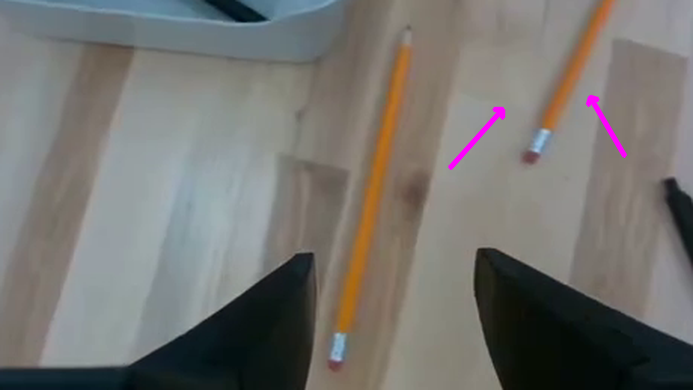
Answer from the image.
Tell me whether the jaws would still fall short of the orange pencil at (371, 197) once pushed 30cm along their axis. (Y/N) N
